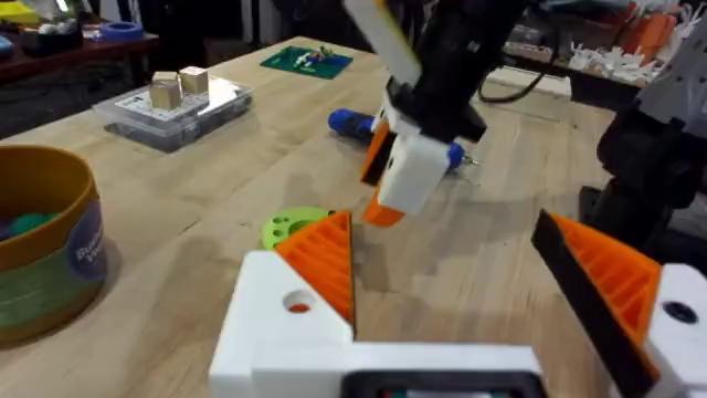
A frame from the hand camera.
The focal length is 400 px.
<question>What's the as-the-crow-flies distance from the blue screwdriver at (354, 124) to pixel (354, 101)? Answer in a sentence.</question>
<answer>The distance from the blue screwdriver at (354, 124) to pixel (354, 101) is 165 millimeters.</answer>
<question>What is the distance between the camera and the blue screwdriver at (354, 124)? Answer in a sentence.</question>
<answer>The range from the camera to the blue screwdriver at (354, 124) is 596 millimeters.</answer>
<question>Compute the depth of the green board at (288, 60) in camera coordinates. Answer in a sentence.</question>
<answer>The green board at (288, 60) sits 899 millimeters from the camera.</answer>
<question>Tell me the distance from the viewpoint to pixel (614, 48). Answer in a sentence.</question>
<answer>Along the camera's viewing axis, pixel (614, 48) is 1748 millimeters out.</answer>
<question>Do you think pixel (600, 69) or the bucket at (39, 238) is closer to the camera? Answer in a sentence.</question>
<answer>In this photo, of pixel (600, 69) and the bucket at (39, 238), the one closer to the camera is the bucket at (39, 238).</answer>
